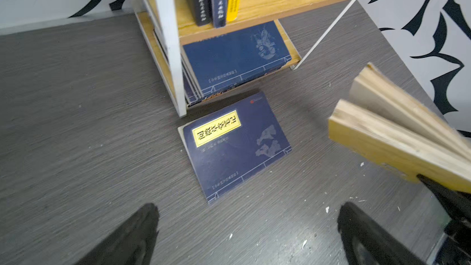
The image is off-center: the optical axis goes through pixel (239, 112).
Please provide the x, y, z coordinates, in cm, of the yellow book in a frame centered at the closed fingertips of the gripper and aligned with the camera (x right, y down, z forward).
Answer: (15.2, -1.7, 8.9)
Using the camera's axis convention (x right, y down, z forward), give the vector in cm that goes from the gripper's fingertips to the yellow label.
Answer: (-5.4, -1.4, 24.5)
